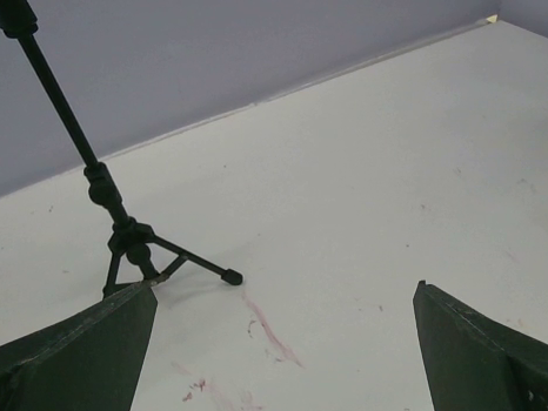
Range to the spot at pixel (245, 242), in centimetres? 54.1 centimetres.
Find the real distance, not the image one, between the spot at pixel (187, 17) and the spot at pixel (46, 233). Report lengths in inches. 13.9 inches.
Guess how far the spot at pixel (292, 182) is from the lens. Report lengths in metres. 0.612 metres.
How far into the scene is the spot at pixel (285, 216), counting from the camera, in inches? 22.2 inches.
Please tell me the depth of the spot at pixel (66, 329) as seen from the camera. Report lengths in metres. 0.104 metres.
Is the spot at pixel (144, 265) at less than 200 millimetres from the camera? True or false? False.
